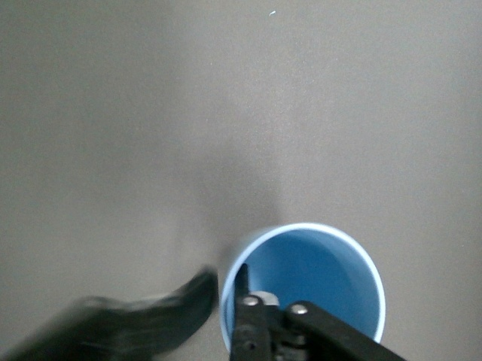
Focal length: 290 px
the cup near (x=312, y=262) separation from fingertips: 8.4 cm
